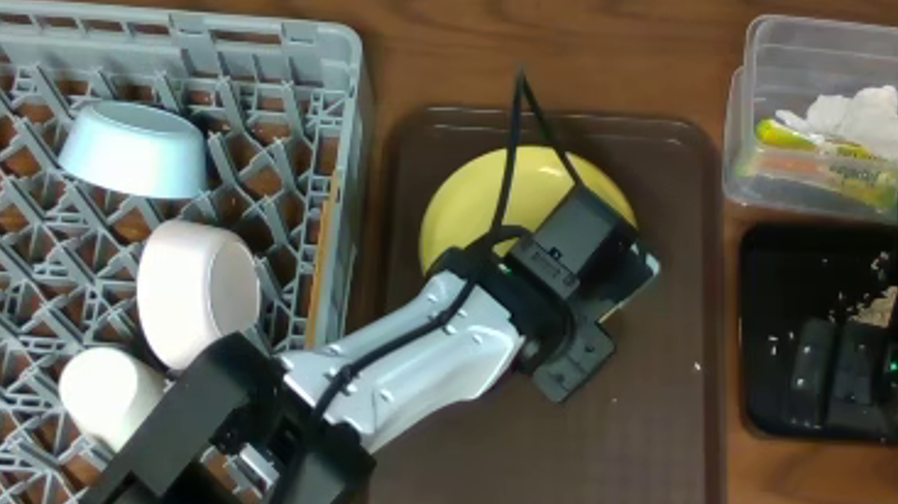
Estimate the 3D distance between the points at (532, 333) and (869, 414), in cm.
21.4
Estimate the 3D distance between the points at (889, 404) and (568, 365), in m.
0.24
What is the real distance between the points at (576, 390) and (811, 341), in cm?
18.2
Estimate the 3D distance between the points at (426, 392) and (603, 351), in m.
0.28
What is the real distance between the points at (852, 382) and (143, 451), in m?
0.42
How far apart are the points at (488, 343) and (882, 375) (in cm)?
24.2
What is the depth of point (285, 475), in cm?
47.7
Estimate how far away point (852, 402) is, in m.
0.67
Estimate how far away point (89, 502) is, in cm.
50.0
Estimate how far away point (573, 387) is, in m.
0.82
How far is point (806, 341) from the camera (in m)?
0.70
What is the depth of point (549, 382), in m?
0.83
